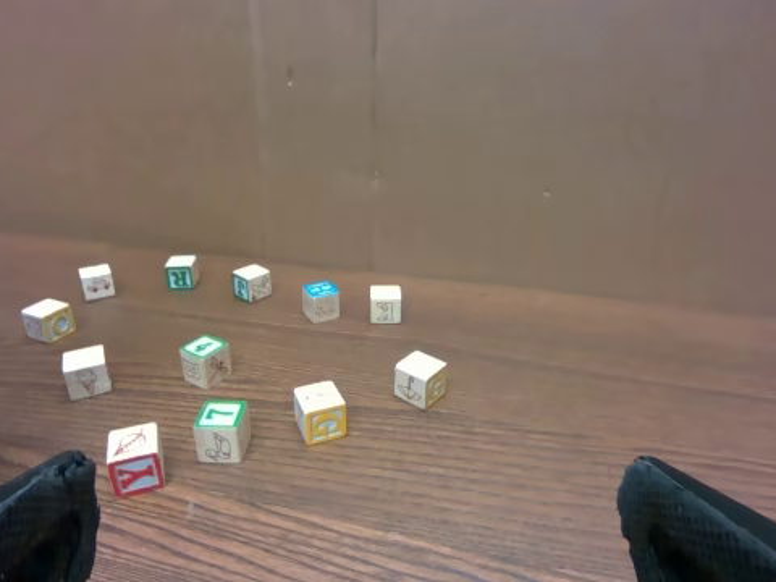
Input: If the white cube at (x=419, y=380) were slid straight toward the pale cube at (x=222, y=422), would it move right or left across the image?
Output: left
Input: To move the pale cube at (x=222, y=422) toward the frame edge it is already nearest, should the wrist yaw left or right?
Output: right
